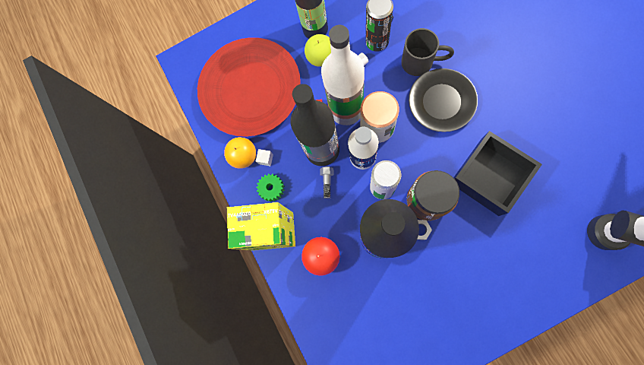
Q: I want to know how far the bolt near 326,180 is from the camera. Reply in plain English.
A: Roughly 834 mm from the viewpoint.
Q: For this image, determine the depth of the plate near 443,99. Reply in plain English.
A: It's about 859 mm away.
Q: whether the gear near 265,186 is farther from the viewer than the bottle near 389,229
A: yes
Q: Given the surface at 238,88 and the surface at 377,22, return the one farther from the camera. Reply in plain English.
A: The more distant is the surface at 238,88.
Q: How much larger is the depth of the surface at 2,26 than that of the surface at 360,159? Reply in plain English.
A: The surface at 2,26 is farther by 1004 mm.
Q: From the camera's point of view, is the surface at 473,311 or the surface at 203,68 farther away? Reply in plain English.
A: The surface at 203,68 lies farther out.
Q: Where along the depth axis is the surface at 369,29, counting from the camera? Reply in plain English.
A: Looks like 824 mm.
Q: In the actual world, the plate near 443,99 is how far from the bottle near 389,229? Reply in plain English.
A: Roughly 454 mm in a straight line.
